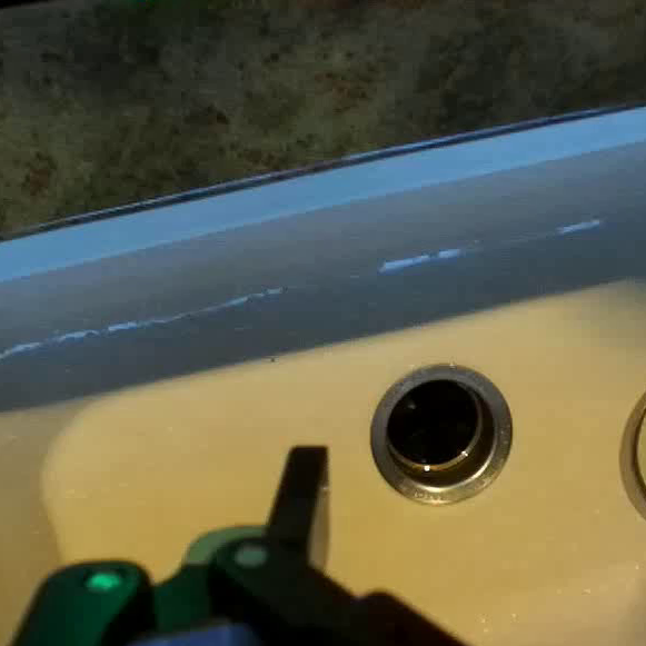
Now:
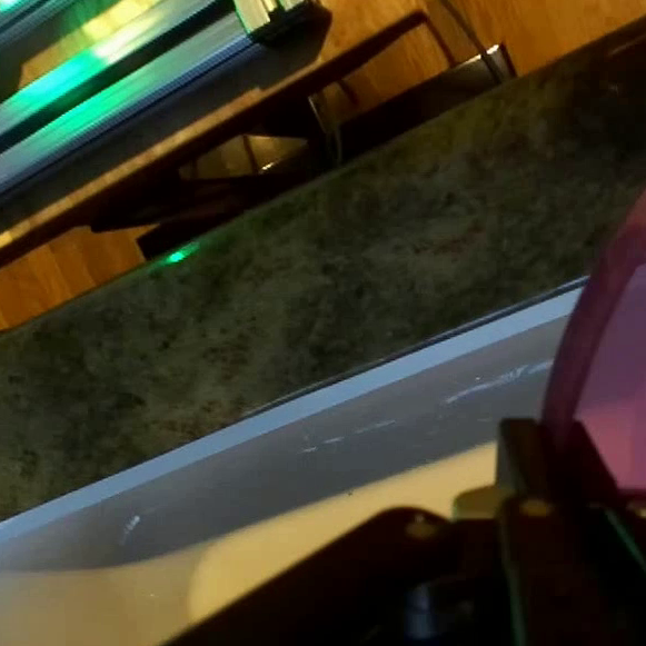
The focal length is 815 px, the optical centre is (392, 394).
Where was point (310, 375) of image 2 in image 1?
[436, 128]
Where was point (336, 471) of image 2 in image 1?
[263, 333]
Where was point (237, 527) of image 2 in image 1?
[126, 387]
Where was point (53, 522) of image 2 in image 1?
[35, 266]
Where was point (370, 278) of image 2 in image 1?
[523, 35]
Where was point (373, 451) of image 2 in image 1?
[310, 316]
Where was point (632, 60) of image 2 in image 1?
out of view
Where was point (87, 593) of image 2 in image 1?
out of view
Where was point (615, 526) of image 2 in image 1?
on the gripper
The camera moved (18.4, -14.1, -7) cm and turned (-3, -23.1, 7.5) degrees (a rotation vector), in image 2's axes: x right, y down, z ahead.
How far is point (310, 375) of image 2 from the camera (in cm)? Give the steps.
Match in image 1: (436, 128)
Lens distortion: small
Corrected for the turn = (436, 128) rotated by (3, 23.1, -7.5) degrees = (751, 22)
Shift in x = 751 - 310 = 441 px
Pixels from centre = 751 - 392 = 359 px
Depth = (focal length * move right - pixels from centre * move ahead) / shift = (815 * 18.4 - 359 * (-7)) / 441 = (14996 - (-2513)) / 441 = 17509 / 441 = 39.7 cm
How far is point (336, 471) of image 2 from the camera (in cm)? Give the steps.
Match in image 1: (263, 333)
Lens distortion: small
Corrected for the turn = (263, 333) rotated by (3, 23.1, -7.5) degrees = (586, 284)
Shift in x = 586 - 336 = 250 px
Pixels from centre = 586 - 392 = 194 px
Depth = (focal length * move right - pixels from centre * move ahead) / shift = (815 * 18.4 - 194 * (-7)) / 250 = (14996 - (-1358)) / 250 = 16354 / 250 = 65.4 cm
